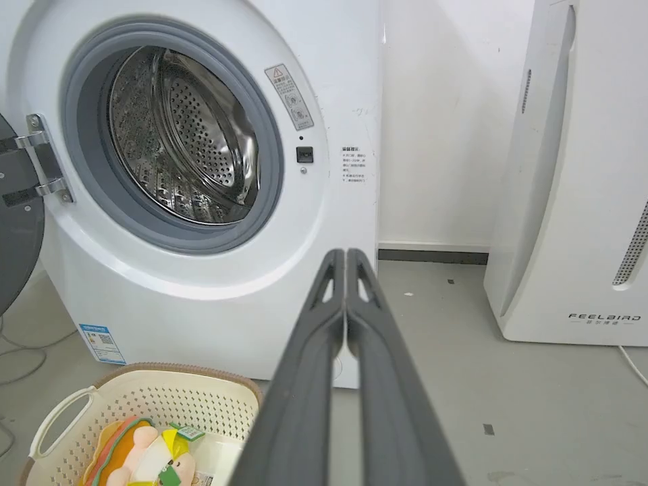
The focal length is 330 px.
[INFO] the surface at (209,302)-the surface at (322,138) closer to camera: the surface at (322,138)
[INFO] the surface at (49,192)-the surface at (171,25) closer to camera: the surface at (171,25)
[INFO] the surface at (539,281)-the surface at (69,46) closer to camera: the surface at (69,46)
